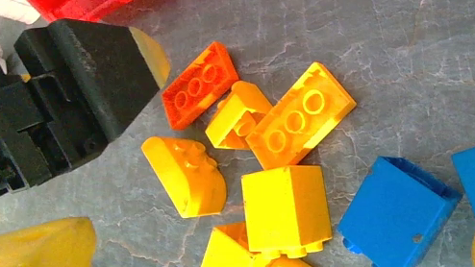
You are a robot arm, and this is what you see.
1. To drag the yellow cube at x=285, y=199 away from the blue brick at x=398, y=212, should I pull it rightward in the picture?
no
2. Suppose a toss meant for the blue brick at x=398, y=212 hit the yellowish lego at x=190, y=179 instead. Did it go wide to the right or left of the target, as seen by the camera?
left
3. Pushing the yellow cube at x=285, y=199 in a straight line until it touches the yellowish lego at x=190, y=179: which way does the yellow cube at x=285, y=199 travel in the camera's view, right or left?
left
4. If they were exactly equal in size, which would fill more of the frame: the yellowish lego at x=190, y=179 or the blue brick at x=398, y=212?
the blue brick
